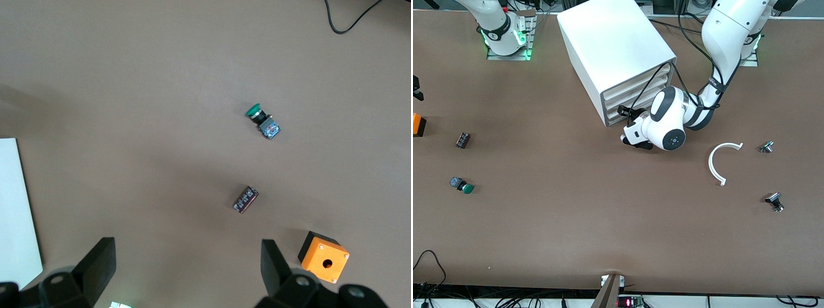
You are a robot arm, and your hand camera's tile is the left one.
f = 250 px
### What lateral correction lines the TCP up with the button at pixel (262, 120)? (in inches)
5.5 inches right

